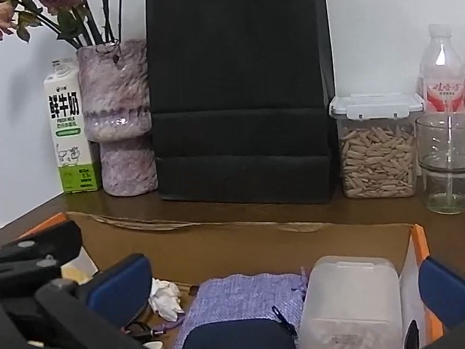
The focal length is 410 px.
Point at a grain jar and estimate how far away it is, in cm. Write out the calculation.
Position in the image: (375, 124)
Edge pixels: (340, 146), (415, 145)
Size in pixels = √((415 - 340)² + (146 - 145)²) = 75 px
Real size ≈ 9.6 cm
Depth = focal length · real size / size in pixels = 410 · 9.6 / 75 = 52.5 cm
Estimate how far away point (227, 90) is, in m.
0.532
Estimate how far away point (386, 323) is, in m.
0.231
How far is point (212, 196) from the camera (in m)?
0.569
